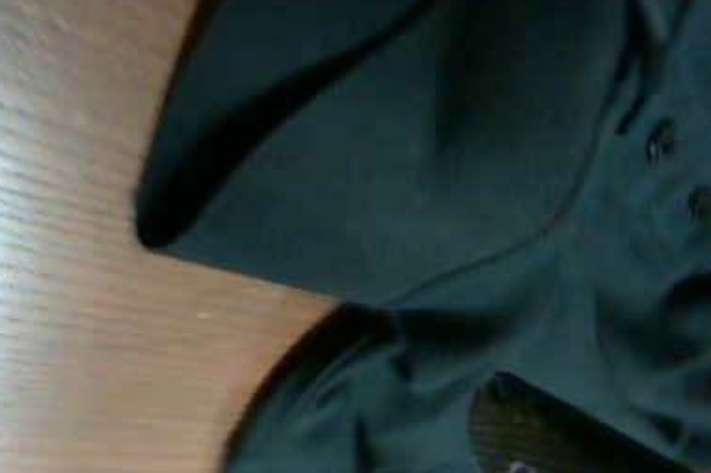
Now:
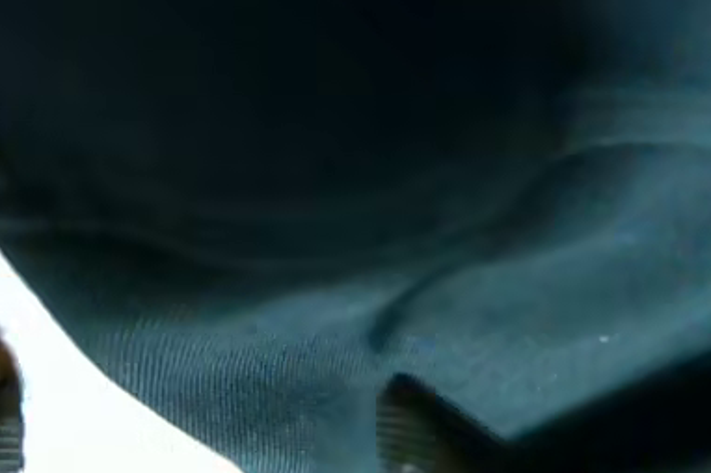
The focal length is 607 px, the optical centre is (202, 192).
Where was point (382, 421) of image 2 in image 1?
on the gripper
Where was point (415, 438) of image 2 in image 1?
on the gripper
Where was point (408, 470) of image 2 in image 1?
on the gripper
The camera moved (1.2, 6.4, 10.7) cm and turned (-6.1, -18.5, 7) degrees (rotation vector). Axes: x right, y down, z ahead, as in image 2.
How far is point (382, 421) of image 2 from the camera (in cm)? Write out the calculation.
In image 1: it moves with the camera, so can't triangulate
Depth by eye ≈ 9.2 cm
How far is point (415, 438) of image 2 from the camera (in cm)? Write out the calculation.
In image 1: it moves with the camera, so can't triangulate
Depth by eye ≈ 7.7 cm
